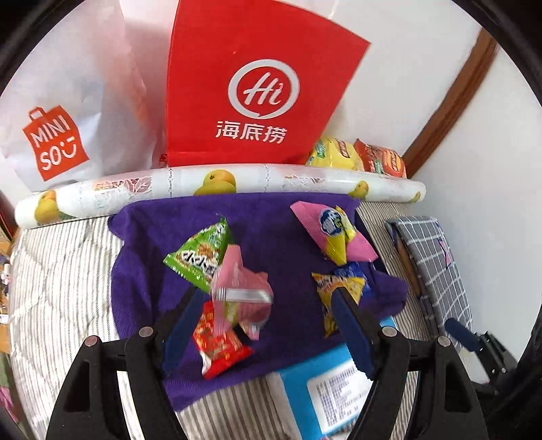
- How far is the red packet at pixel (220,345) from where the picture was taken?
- around 17.2 centimetres
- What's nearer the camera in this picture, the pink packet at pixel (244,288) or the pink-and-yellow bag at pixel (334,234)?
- the pink packet
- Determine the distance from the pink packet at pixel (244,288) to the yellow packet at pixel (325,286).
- around 10.9 centimetres
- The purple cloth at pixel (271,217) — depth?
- around 29.0 centimetres
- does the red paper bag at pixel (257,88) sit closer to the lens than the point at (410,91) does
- yes
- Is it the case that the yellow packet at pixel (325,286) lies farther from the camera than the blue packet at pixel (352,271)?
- no
